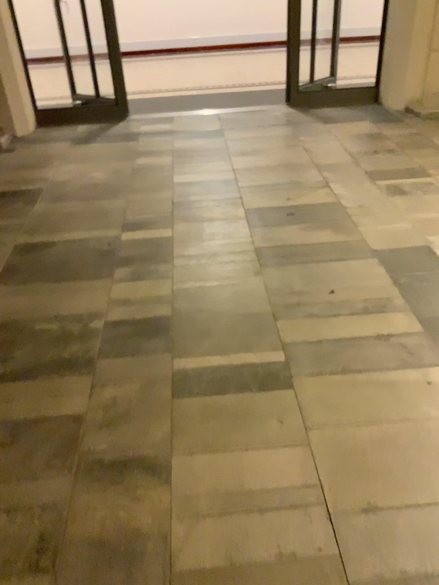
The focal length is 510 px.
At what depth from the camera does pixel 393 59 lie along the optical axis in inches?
187

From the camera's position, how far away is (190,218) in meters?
3.07

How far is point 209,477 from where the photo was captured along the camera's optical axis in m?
1.57

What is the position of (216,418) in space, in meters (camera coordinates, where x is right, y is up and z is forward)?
(-0.01, -0.44, 1.76)

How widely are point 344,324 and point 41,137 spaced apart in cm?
353

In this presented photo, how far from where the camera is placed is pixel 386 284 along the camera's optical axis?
2.40m

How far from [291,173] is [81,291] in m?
1.86

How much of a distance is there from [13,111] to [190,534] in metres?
4.40

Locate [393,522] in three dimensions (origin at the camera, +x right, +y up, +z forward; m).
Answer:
(0.49, -0.64, 1.42)

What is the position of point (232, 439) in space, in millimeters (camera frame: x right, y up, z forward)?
(44, -489, 1685)

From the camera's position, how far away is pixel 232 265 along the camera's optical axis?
2592 millimetres

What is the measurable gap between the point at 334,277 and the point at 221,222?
0.84 m

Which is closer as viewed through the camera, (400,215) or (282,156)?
(400,215)

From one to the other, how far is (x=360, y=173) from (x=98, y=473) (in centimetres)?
281

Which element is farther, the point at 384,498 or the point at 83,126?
the point at 83,126

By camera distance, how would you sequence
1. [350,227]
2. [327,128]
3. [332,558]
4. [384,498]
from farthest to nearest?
[327,128] > [350,227] > [384,498] > [332,558]

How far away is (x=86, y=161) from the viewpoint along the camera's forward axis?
158 inches

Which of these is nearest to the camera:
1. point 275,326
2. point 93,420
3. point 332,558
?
point 332,558

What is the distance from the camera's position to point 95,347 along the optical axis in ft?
6.89

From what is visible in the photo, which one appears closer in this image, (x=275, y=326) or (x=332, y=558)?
(x=332, y=558)

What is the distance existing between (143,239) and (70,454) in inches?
57.9

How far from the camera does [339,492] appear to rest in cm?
151

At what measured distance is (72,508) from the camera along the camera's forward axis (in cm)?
149
